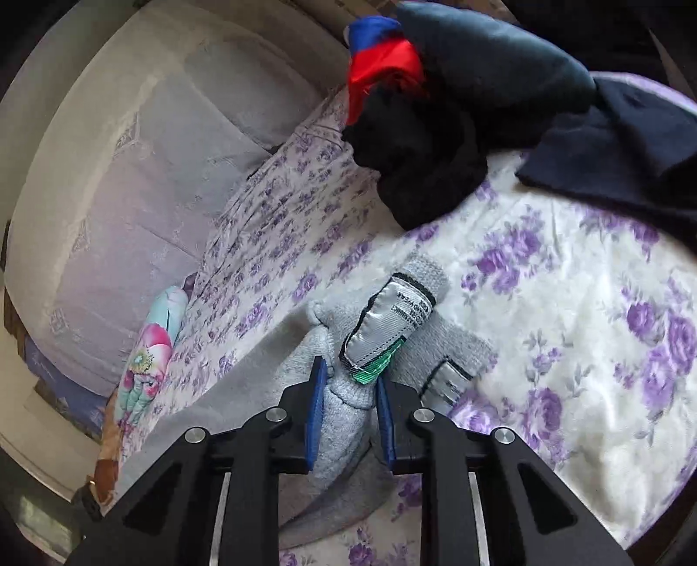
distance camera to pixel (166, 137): 23.7 in
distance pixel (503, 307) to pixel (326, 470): 4.3 in
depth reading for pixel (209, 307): 26.2 in
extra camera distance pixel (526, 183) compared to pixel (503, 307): 1.2 in
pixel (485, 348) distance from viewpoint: 4.2 in
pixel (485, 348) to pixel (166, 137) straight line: 38.7 in
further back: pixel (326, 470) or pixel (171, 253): Pixel (171, 253)
